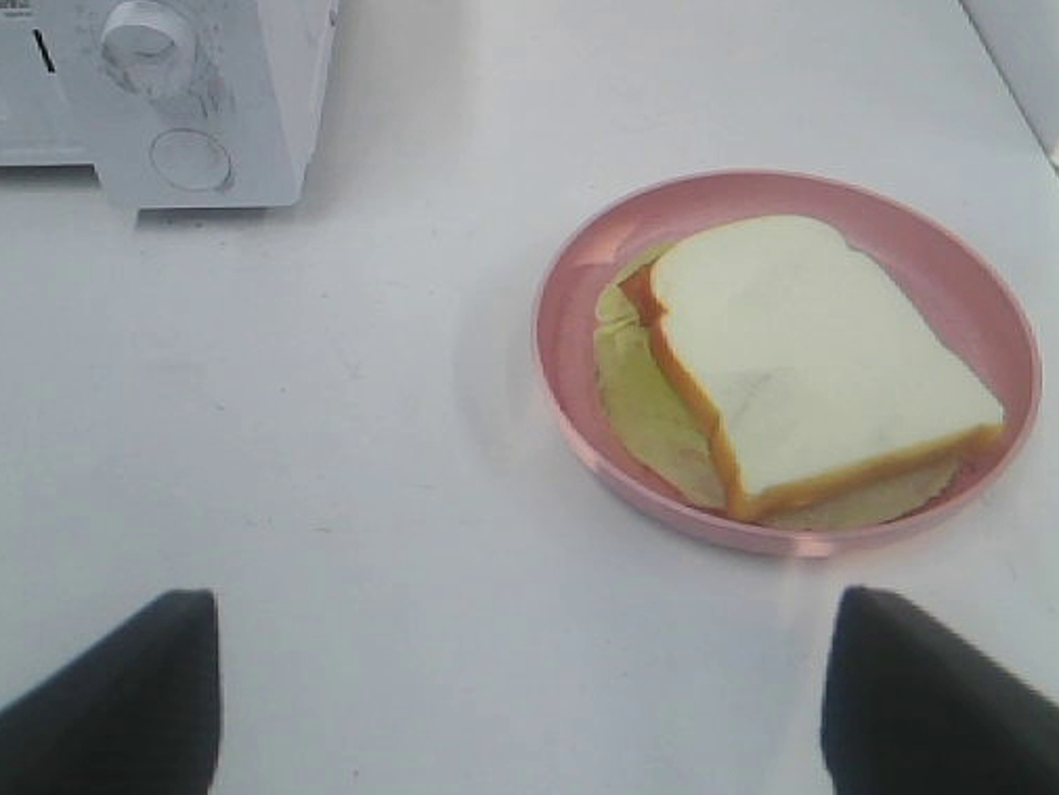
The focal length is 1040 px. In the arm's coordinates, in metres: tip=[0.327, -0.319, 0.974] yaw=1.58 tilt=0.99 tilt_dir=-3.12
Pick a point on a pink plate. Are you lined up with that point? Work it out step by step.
Pink plate: pixel (577, 382)
Spot straight below the gripper: below the image
Offset right in the image ≈ 0.026 m
Offset up in the image ≈ 0.221 m
Image right, in the arm's axes = (cos(yaw), sin(yaw)) = (cos(1.58), sin(1.58)) = (-0.009, 1.000)
Image up, in the arm's axes = (-sin(yaw), cos(yaw)) = (-1.000, -0.009)
Move = offset right · image right + offset up · image up = 0.026 · (-0.009, 1.000) + 0.221 · (-1.000, -0.009) = (-0.221, 0.024) m
Target = tip + move = (0.327, -0.319) + (-0.221, 0.024) = (0.106, -0.295) m
Length of the move = √((-0.221)² + 0.024²) = 0.222 m
Lined up (within 0.02 m)? 0.222 ≥ 0.02, so no
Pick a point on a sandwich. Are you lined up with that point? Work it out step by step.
Sandwich: pixel (810, 359)
Spot straight below the gripper: below the image
Offset right in the image ≈ 0.113 m
Offset up in the image ≈ 0.201 m
Image right, in the arm's axes = (cos(yaw), sin(yaw)) = (cos(1.58), sin(1.58)) = (-0.009, 1.000)
Image up, in the arm's axes = (-sin(yaw), cos(yaw)) = (-1.000, -0.009)
Move = offset right · image right + offset up · image up = 0.113 · (-0.009, 1.000) + 0.201 · (-1.000, -0.009) = (-0.202, 0.111) m
Target = tip + move = (0.327, -0.319) + (-0.202, 0.111) = (0.125, -0.208) m
Length of the move = √((-0.202)² + 0.111²) = 0.230 m
Lined up (within 0.02 m)? 0.230 ≥ 0.02, so no
